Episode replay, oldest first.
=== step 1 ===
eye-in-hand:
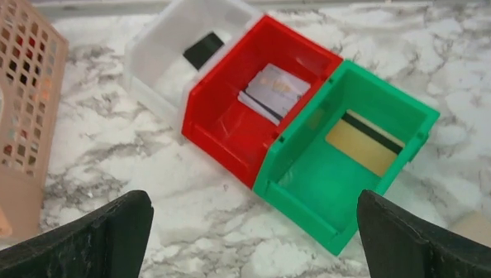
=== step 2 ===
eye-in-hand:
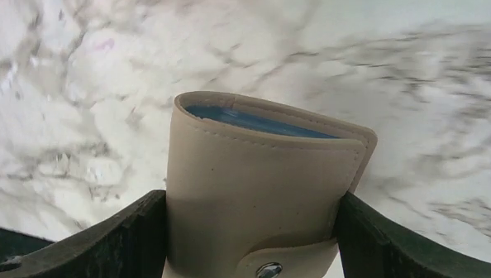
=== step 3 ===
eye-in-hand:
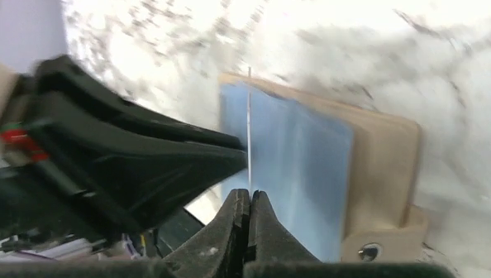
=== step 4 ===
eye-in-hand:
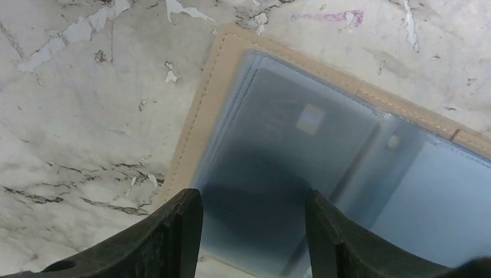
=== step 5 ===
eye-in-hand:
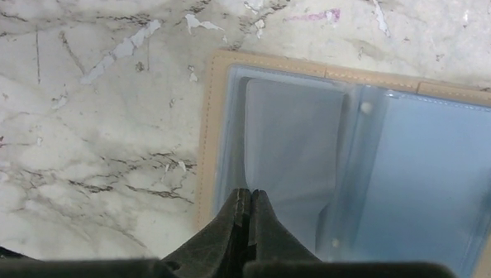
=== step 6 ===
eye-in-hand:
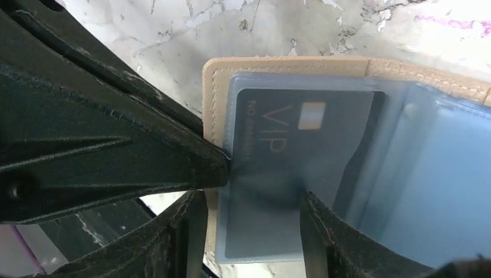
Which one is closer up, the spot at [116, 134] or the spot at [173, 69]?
Should be the spot at [116, 134].
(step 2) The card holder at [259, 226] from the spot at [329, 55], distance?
roughly 12 centimetres
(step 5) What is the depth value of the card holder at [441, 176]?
Roughly 16 centimetres.
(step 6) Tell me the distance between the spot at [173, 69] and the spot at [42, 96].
Best guess: 11 centimetres.
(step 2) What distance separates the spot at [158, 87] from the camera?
Looks like 25 centimetres.
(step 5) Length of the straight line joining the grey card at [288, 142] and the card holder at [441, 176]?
approx 7 centimetres
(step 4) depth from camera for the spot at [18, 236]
The spot at [18, 236] sits about 19 centimetres away.
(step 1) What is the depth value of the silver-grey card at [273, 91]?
Depth: 49 centimetres.
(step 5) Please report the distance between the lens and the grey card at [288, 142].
18 centimetres or so.
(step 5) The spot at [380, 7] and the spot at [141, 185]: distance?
16 centimetres or so.
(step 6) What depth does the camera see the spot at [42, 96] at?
About 11 centimetres from the camera.
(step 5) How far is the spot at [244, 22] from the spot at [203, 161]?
Approximately 8 centimetres.
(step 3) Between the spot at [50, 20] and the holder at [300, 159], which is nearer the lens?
The holder at [300, 159] is nearer the lens.
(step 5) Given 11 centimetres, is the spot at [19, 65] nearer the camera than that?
No.
